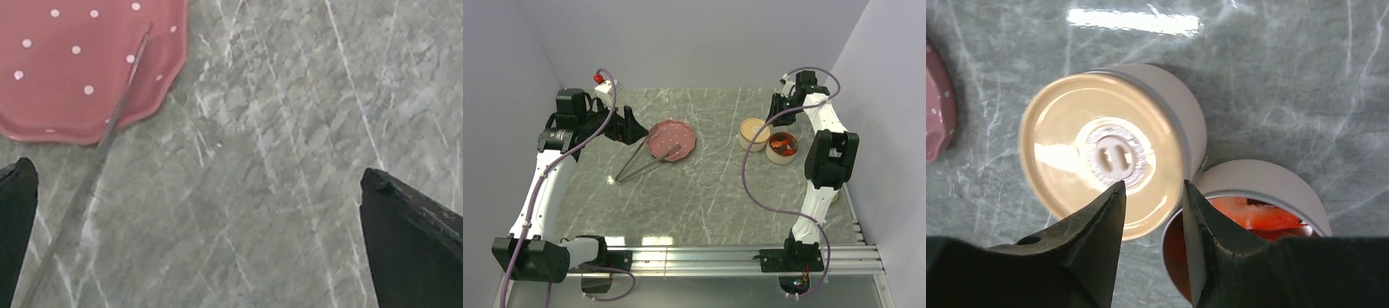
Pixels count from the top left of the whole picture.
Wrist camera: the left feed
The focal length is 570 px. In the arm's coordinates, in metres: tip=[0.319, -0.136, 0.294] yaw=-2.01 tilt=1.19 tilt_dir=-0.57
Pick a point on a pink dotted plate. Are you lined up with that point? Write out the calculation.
Pink dotted plate: pixel (48, 15)
Going straight down, the gripper lands at: (90, 242)
Gap right in the image: about -0.045 m
Gap up in the image: about 0.164 m
Image right, in the arm's axes = (cos(yaw), sin(yaw)) = (cos(-2.01), sin(-2.01)) = (-0.425, -0.905)
Image up, in the arm's axes = (-sin(yaw), cos(yaw)) = (0.905, -0.425)
Move = gap right * image right + gap up * image up = -0.045 * (-0.425, -0.905) + 0.164 * (0.905, -0.425) = (0.168, -0.029) m
New position = tip + move = (0.319, -0.136) + (0.168, -0.029) = (0.487, -0.165) m
Length of the move = sqrt(0.168^2 + (-0.029)^2) = 0.170 m
Lined up (within 0.02 m)? 0.170 >= 0.02, so no
